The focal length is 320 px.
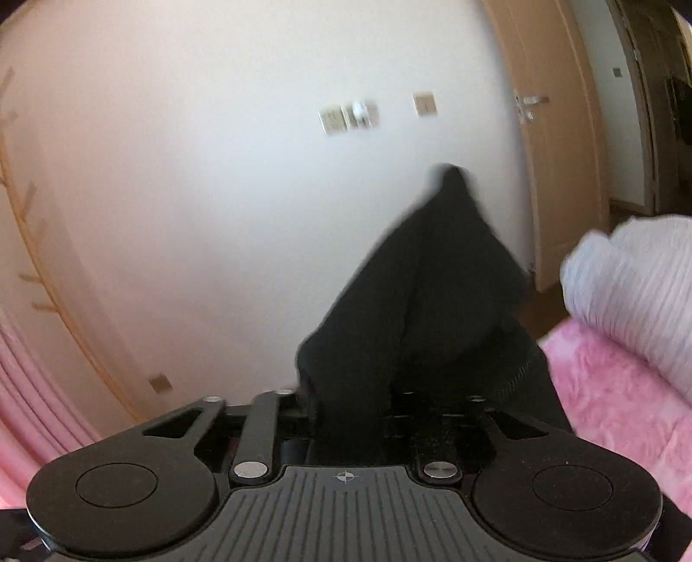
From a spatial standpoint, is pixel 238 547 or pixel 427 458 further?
pixel 427 458

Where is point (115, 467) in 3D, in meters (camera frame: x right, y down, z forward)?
(-0.045, 0.034, 0.049)

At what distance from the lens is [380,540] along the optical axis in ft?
0.137

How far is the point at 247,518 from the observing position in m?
0.045

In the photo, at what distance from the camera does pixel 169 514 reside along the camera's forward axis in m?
0.042

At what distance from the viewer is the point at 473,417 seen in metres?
0.075

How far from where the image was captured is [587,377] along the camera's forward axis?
1.255ft

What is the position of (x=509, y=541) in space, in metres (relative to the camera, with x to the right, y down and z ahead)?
(0.028, 0.039, 0.037)

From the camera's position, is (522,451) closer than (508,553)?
No

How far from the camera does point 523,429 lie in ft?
0.217

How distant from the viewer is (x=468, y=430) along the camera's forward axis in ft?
0.235

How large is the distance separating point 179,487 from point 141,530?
1.3 cm

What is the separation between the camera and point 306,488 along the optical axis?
0.053 m

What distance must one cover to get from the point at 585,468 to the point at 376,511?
0.045 meters

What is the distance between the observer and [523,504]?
0.043 m

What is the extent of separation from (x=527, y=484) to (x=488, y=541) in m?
0.016

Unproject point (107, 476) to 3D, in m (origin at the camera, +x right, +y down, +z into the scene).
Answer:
(-0.046, 0.035, 0.046)
